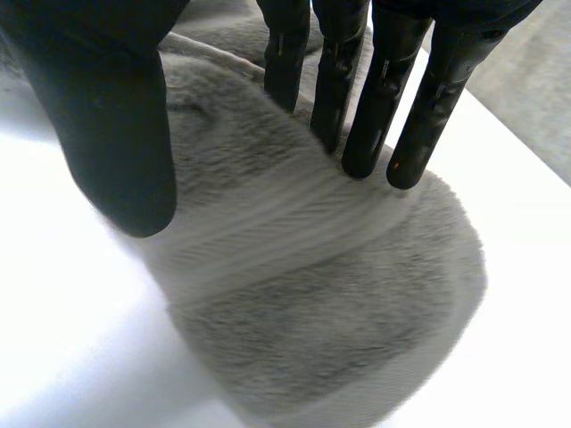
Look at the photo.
<question>At what distance from the camera does point (541, 149) appear? I need it in centimetres.</question>
<answer>57.8 centimeters</answer>
<question>At what distance from the camera does point (569, 292) appear? I need it in centimetres.</question>
<answer>41.7 centimeters</answer>
<question>At what distance from the camera does point (522, 39) appear? I need it in centimetres.</question>
<answer>56.6 centimeters</answer>
<question>At what distance from the camera does point (561, 183) appear? I need it in centimetres.</question>
<answer>54.8 centimeters</answer>
<question>At what distance from the camera does point (567, 253) appear? I need it in centimetres.</question>
<answer>45.3 centimeters</answer>
<question>At what distance from the camera does point (503, 66) appear? I need it in centimetres.</question>
<answer>59.3 centimeters</answer>
